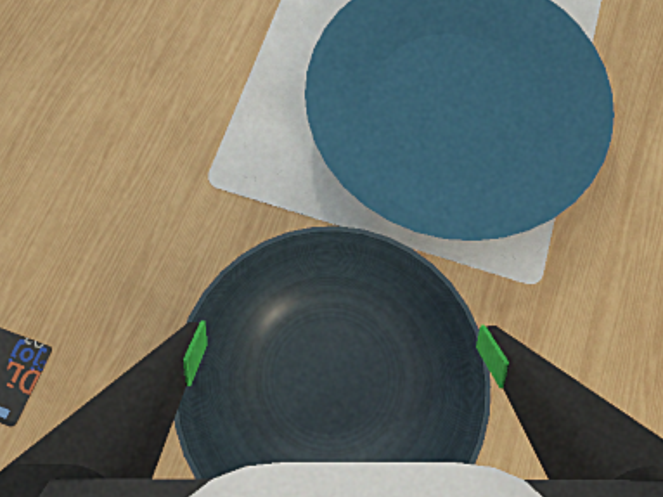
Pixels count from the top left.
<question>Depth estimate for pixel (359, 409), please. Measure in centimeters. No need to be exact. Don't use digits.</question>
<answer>Twenty-eight centimetres</answer>
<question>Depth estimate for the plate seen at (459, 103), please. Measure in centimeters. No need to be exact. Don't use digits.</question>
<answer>Thirty-four centimetres</answer>
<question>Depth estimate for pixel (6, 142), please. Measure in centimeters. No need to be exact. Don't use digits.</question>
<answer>Thirty-three centimetres</answer>
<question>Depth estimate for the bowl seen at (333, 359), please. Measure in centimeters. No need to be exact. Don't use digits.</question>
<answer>Twenty-nine centimetres</answer>
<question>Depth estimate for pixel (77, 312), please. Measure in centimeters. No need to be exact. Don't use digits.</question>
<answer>Thirty centimetres</answer>
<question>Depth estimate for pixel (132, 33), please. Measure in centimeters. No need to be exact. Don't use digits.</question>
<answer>Thirty-six centimetres</answer>
